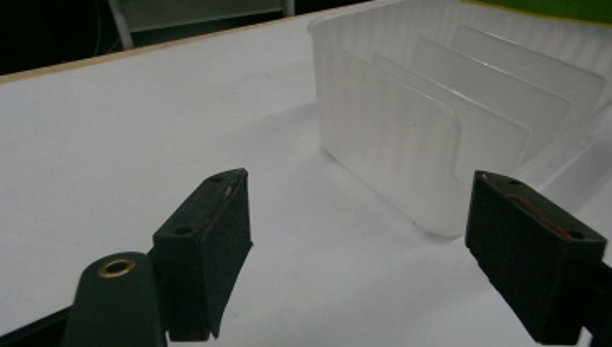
The z-distance from the camera to the container seen at 438,116 is 16.6 cm.
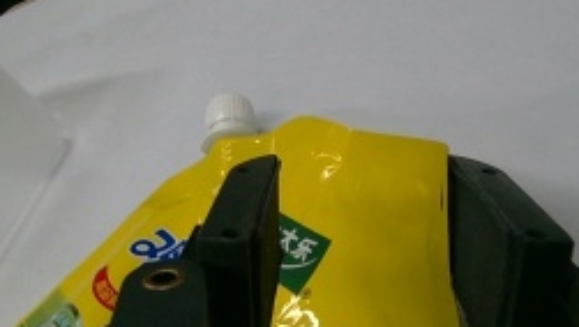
The z-distance from the camera to the spot at pixel 423,1 is 21.1 cm.
